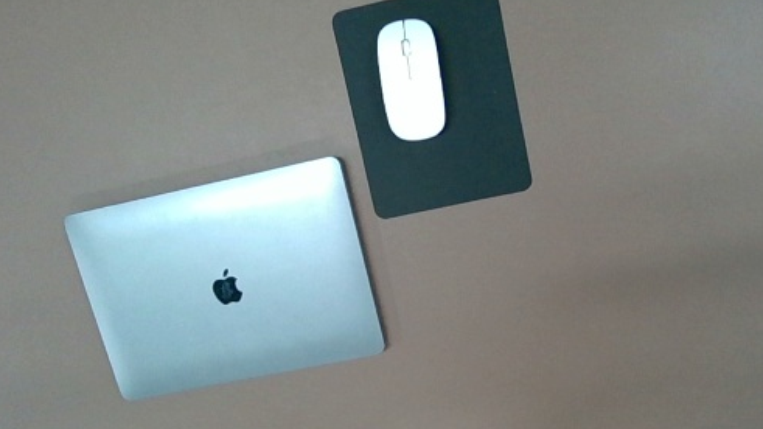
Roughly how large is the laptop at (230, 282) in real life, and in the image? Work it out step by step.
Real size ≈ 30.5 cm
Opposite edges: (94, 313), (361, 253)
Size in pixels = √((361 − 94)² + (313 − 253)²) = 274 px
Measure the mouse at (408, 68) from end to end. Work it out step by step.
Real size ≈ 11.6 cm
Opposite edges: (402, 19), (419, 140)
Size in pixels = √((419 − 402)² + (140 − 19)²) = 122 px
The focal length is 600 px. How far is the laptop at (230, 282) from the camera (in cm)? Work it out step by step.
Depth = focal length × real size ÷ size in pixels = 600 × 30.5 ÷ 274 = 66.8 cm
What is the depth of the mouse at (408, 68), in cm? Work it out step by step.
Depth = focal length × real size ÷ size in pixels = 600 × 11.6 ÷ 122 = 57.0 cm
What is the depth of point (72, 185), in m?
0.63
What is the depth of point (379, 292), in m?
0.64
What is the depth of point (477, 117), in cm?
60.4
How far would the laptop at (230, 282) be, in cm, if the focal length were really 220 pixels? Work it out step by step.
Depth = focal length × real size ÷ size in pixels = 220 × 30.5 ÷ 274 = 24.5 cm
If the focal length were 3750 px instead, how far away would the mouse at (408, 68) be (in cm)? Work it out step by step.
Depth = focal length × real size ÷ size in pixels = 3750 × 11.6 ÷ 122 = 356.6 cm
